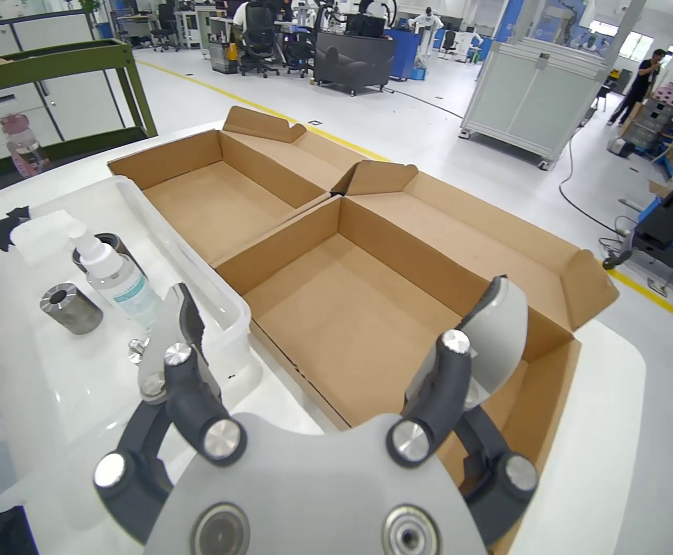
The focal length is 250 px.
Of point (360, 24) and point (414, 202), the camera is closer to point (414, 202).
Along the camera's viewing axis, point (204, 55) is 3.96 m out.
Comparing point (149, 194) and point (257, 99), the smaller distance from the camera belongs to point (149, 194).
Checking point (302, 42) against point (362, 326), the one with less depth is point (362, 326).
